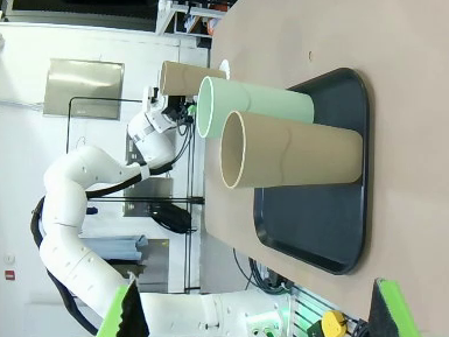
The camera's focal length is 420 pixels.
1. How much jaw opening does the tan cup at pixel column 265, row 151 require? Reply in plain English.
In reality, the tan cup at pixel column 265, row 151 is 7.0 cm wide.
